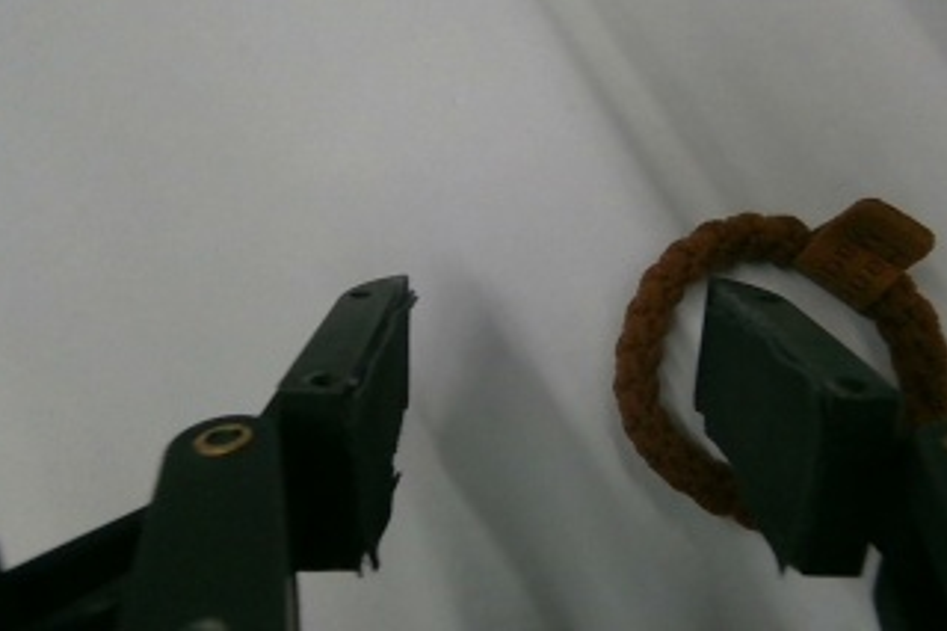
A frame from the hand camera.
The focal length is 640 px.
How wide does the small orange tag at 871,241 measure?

14 mm

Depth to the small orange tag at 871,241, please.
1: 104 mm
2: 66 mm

1: 104 mm

